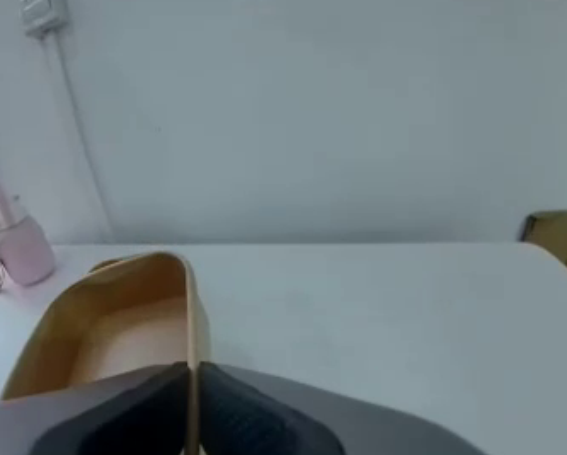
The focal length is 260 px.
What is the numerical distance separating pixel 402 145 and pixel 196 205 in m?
0.407

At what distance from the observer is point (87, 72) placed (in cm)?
34.0

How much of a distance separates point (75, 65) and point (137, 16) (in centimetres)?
15.2

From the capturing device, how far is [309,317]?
30.0 centimetres

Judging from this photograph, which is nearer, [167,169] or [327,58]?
[327,58]

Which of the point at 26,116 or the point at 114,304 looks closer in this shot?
the point at 114,304

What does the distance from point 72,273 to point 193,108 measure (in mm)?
378

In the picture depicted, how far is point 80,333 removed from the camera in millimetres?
129

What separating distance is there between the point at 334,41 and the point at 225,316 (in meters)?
0.454

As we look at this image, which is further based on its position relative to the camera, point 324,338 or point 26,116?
point 26,116

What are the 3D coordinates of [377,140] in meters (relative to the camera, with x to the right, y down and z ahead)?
(0.174, -0.154, 0.468)

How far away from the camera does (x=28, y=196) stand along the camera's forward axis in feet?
1.358

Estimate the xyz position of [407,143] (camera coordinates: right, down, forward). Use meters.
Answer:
(0.236, -0.152, 0.478)

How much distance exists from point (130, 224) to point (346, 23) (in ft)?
1.861

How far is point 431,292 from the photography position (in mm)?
327

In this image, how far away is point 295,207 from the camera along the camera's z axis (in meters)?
0.499

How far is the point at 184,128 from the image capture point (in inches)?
16.46

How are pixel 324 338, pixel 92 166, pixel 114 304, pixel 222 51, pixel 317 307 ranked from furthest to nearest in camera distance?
pixel 92 166, pixel 222 51, pixel 317 307, pixel 324 338, pixel 114 304

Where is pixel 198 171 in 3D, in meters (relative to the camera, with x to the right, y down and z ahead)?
(-0.155, -0.107, 0.455)

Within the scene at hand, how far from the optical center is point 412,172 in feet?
1.634

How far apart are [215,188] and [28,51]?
48.7cm

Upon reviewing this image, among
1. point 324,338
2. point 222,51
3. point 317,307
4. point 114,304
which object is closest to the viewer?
point 114,304

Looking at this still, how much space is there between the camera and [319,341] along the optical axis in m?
0.270
